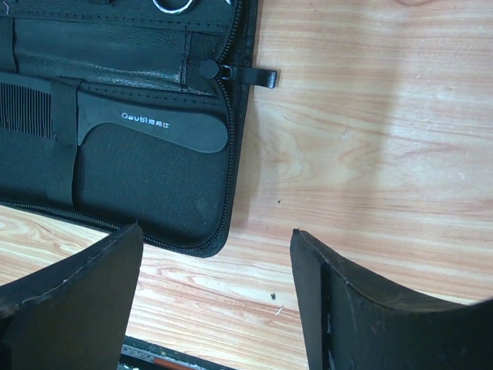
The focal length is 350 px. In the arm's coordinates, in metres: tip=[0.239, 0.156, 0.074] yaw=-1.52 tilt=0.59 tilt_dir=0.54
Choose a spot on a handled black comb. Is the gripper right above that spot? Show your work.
Handled black comb: pixel (2, 100)
Spot straight below the gripper: (252, 186)
Offset right in the picture ≈ -0.162 m
Offset up in the picture ≈ 0.048 m
Picture right, in the arm's axes = (cos(yaw), sin(yaw)) = (cos(-1.52), sin(-1.52)) = (0.051, -0.999)
Picture up, in the arm's axes = (-sin(yaw), cos(yaw)) = (0.999, 0.051)
Move = offset right × picture right + offset up × picture up = -0.162 × (0.051, -0.999) + 0.048 × (0.999, 0.051) = (0.040, 0.164) m
Target = tip + move = (0.239, 0.156) + (0.040, 0.164) = (0.279, 0.320) m
Distance to move = √(0.040² + 0.164²) = 0.169 m
Lined up (within 0.02 m)? 0.169 ≥ 0.02, so no
